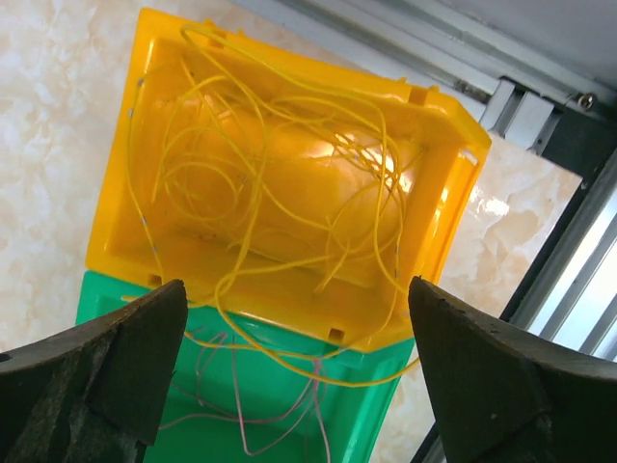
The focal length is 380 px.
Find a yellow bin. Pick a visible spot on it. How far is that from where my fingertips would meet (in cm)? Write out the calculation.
Where the fingertips would meet: pixel (298, 286), depth ≈ 14.9 cm
Yellow bin: pixel (313, 180), depth ≈ 24.0 cm
Ahead = object depth - fingertip depth = 24.0 - 14.9 = 9.1 cm
Right of the fingertips ≈ 0.7 cm
Down from the fingertips ≈ -5.4 cm
Distance = √(ahead² + right² + down²) = √(9.1² + 0.7² + (-5.4)²) = 10.6 cm
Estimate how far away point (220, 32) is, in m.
0.16
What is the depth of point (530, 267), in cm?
25.5
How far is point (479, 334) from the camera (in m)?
0.09
